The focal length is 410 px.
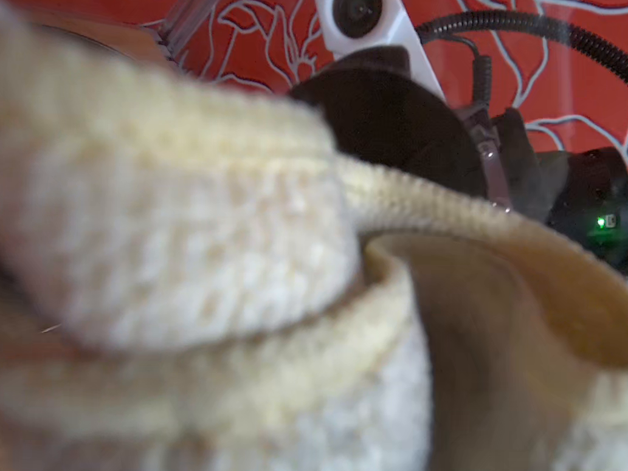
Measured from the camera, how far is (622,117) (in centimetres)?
51.7

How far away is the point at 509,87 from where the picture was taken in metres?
0.56

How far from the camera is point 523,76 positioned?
0.55 metres

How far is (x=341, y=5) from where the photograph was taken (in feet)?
0.61

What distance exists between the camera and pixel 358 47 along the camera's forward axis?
18.6 cm

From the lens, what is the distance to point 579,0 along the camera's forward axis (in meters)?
0.51

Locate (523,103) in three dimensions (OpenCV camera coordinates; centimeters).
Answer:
(28.6, -16.7, 56.1)

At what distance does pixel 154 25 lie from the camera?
0.72 m

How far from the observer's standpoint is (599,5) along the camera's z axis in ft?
1.65

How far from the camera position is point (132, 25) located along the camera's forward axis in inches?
26.70

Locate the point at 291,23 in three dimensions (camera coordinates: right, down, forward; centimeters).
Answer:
(-3.5, -31.7, 67.5)
